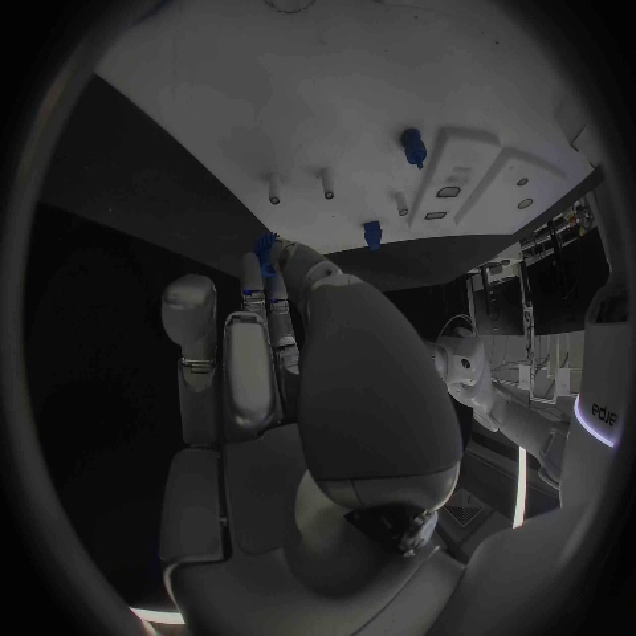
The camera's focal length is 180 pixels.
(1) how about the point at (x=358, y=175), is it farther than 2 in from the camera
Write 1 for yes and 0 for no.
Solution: 1
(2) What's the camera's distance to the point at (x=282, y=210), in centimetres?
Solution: about 15.5 cm
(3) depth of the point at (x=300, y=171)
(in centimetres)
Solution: about 11.4 cm
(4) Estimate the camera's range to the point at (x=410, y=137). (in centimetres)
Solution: about 8.0 cm
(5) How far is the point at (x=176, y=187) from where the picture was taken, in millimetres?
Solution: about 101 mm
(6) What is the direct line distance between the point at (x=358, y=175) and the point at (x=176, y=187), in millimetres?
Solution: about 145 mm
